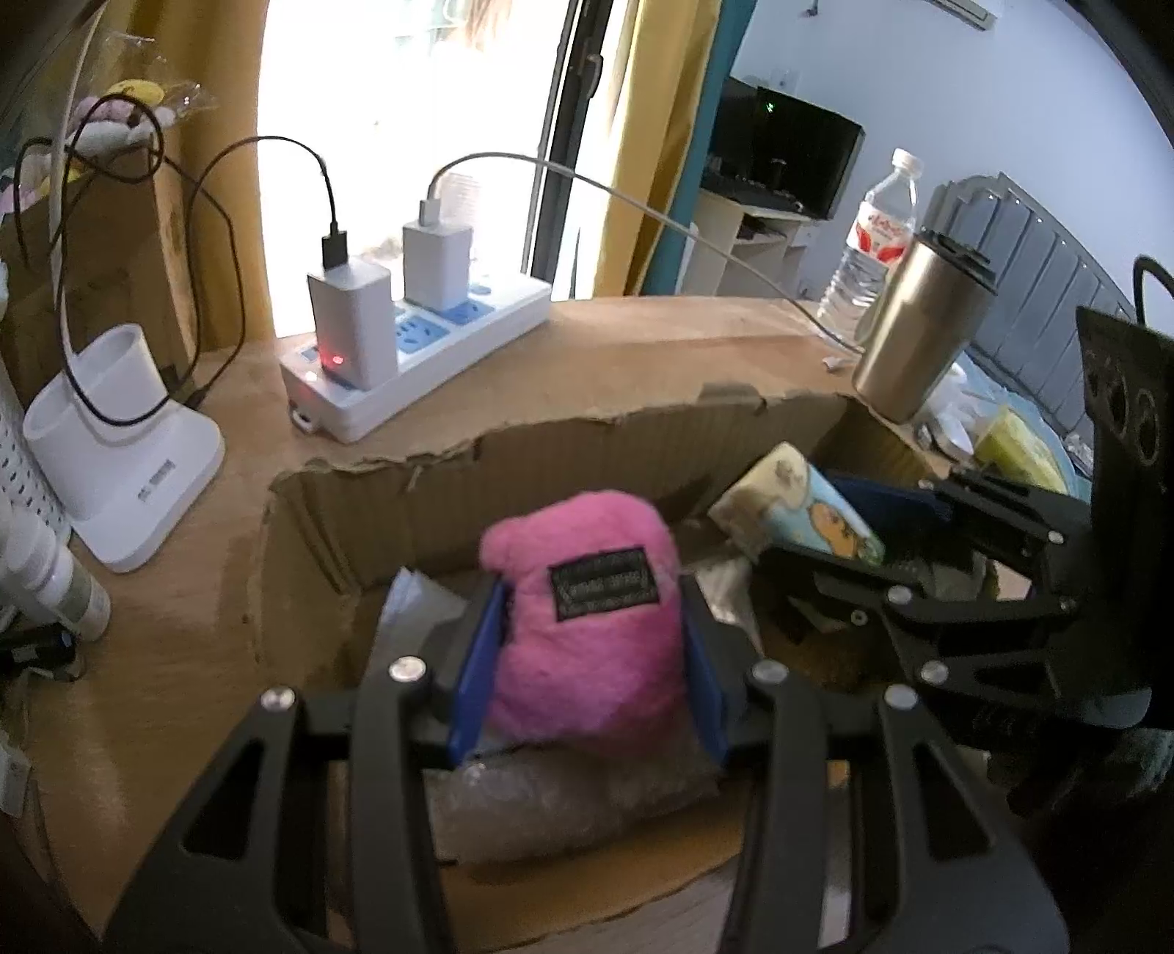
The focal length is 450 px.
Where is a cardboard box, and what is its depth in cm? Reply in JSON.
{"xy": [340, 531], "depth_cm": 12.6}
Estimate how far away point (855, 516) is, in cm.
14.6
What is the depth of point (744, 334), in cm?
37.2
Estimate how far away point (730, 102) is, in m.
1.079
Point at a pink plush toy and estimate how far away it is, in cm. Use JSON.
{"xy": [588, 664], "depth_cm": 9.0}
